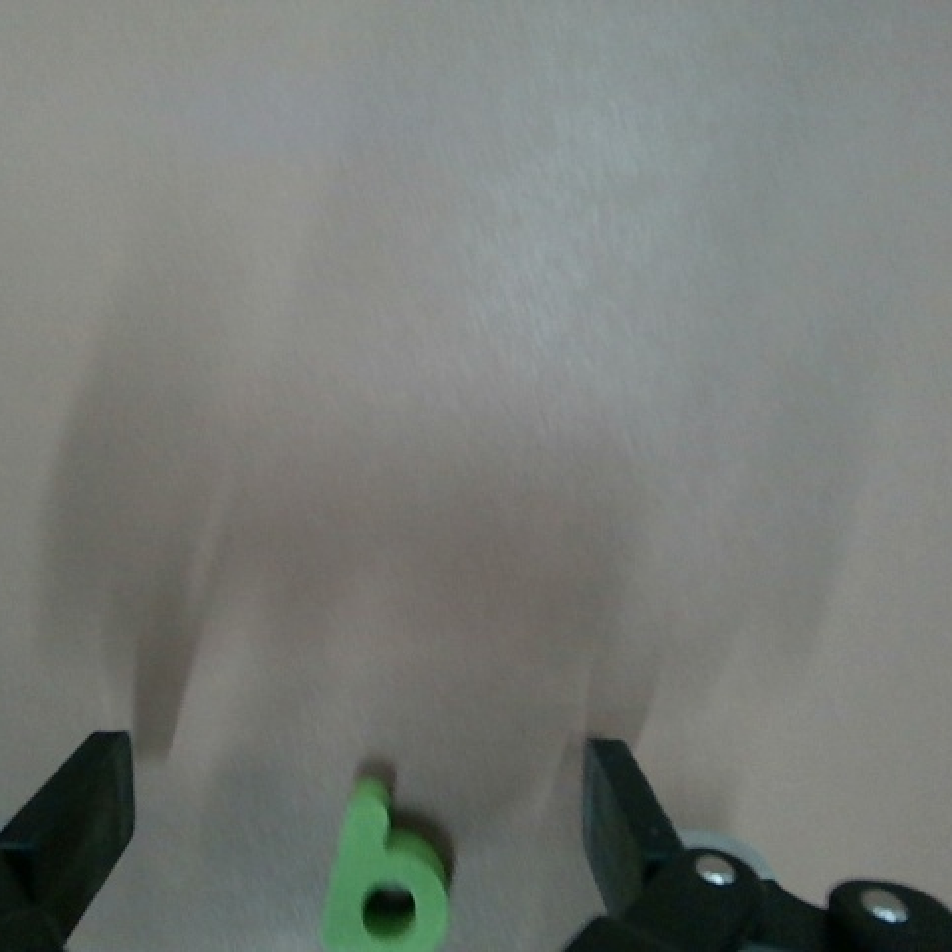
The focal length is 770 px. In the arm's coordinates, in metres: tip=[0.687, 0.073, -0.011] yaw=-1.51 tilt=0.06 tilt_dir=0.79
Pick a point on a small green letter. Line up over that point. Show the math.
Small green letter: pixel (389, 893)
Where the gripper would land: (360, 774)
Offset right in the picture ≈ 0.006 m
Offset up in the picture ≈ -0.021 m
Picture right, in the arm's axes = (cos(yaw), sin(yaw)) = (cos(-1.51), sin(-1.51)) = (0.061, -0.998)
Picture up, in the arm's axes = (-sin(yaw), cos(yaw)) = (0.998, 0.061)
Move = offset right * picture right + offset up * picture up = 0.006 * (0.061, -0.998) + (-0.021) * (0.998, 0.061) = (-0.021, -0.007) m
Target = tip + move = (0.687, 0.073) + (-0.021, -0.007) = (0.666, 0.066) m
Length of the move = sqrt((-0.021)^2 + (-0.007)^2) = 0.022 m
Already lined up (within 0.02 m)? 0.022 >= 0.02, so no
